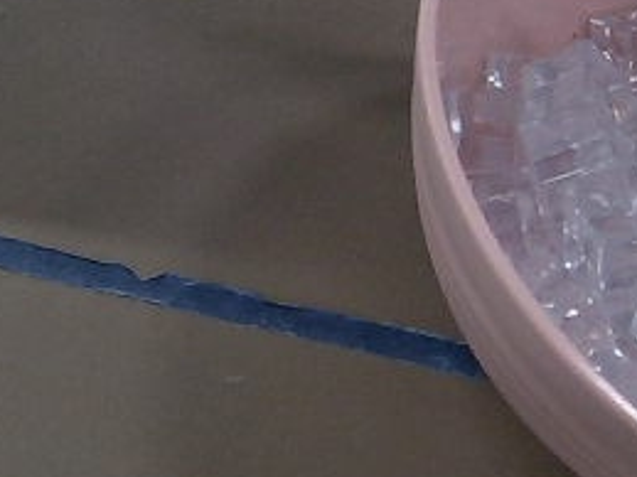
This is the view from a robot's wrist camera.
In camera coordinates, point <13, 151> has a depth of 0.32 meters.
Between point <539, 379> and point <244, 370>, the nearer to the camera turns out to be point <539, 379>.
The range from the camera to point <488, 429> is 0.30 meters.
Seen from the camera, point <483, 404> lies at a depth of 0.31 meters.
Measured point to point, point <488, 429> and point <13, 151> are 0.15 meters apart.
